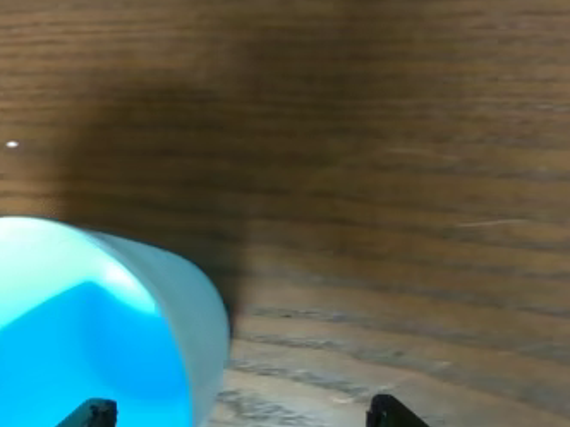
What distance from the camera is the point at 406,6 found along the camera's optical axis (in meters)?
0.188

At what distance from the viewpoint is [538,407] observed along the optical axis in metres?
0.181

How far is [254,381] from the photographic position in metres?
0.188

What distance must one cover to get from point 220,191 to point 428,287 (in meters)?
0.075

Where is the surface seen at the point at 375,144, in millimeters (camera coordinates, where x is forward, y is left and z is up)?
(188, -29, 22)

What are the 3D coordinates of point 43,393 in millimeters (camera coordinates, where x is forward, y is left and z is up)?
(159, 73, -54)

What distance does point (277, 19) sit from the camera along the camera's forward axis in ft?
0.630

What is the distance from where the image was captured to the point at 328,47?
0.190m

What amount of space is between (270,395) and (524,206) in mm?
102

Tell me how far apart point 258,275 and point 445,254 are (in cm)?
6.1

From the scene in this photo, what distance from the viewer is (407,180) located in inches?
7.34

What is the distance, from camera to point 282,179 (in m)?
0.190

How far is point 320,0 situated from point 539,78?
2.92 inches

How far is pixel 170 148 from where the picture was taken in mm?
194

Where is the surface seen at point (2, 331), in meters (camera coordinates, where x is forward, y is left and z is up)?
(0.147, 0.079, -0.033)

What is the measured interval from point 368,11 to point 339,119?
0.121 ft

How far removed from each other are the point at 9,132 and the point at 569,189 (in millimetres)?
193

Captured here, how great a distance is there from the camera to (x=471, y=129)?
0.608ft
